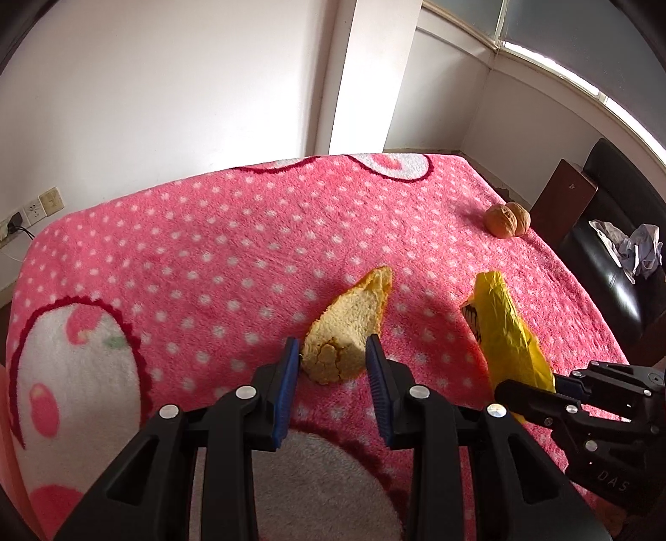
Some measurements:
From the camera's point of view, which is nearer: the point at (268, 287) or the peel at (348, 331)?
Answer:
peel at (348, 331)
Depth of the point at (249, 367) from the viewer (centimetres)?
Answer:
11.6
I want to know how far the point at (268, 221) is from the camera. Measure in centimetres.
Answer:
18.1
How far does the point at (334, 398) lie from the point of view of this shot (centimetres)?
Answer:
11.4
How far away from the viewer does the point at (465, 325) sit (centimetres)?
Answer:
15.3
How far is the point at (307, 278) from me, looking through this camera (centimetres)?
Answer:
15.6
is the camera less than 8 centimetres away from the point at (134, 277)
Answer:
nope
